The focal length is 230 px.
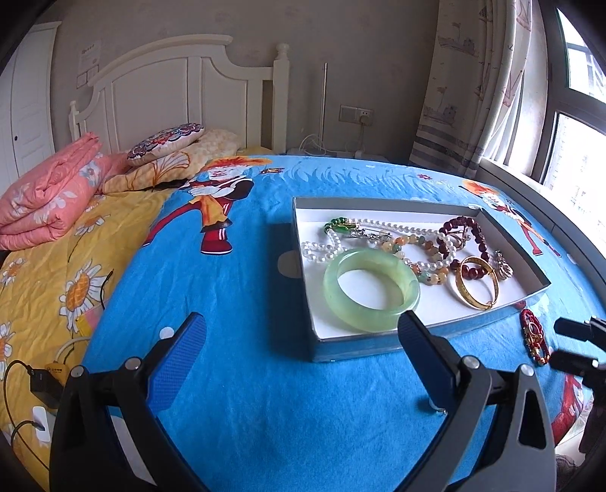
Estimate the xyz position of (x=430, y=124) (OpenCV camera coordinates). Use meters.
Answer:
(0.540, -0.527, 0.774)

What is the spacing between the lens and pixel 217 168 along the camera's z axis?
40.5 cm

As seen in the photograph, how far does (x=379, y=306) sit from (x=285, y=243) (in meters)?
0.112

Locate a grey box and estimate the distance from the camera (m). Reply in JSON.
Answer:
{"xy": [379, 346], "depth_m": 0.131}

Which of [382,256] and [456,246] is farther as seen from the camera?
[456,246]

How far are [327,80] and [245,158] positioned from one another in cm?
80.1

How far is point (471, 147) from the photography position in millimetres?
592

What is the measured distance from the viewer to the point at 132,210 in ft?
1.962

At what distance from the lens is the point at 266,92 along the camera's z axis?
3.045 ft

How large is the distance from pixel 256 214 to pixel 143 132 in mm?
1263

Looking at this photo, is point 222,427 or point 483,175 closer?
point 222,427

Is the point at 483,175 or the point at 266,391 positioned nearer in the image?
the point at 266,391

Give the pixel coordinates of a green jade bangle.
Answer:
[371, 290]

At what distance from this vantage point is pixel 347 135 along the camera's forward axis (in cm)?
107.7

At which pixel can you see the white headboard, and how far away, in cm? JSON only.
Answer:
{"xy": [182, 87], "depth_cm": 86.0}

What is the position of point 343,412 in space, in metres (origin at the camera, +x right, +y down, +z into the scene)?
(0.024, 0.096, 0.111)

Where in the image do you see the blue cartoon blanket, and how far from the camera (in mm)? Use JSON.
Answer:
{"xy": [235, 288], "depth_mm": 184}

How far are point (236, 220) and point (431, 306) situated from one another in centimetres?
22.3

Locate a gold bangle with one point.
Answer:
(477,288)

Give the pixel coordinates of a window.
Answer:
(576, 114)

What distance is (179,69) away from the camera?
0.792m

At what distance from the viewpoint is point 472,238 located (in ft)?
0.857

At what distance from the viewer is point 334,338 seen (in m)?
0.118
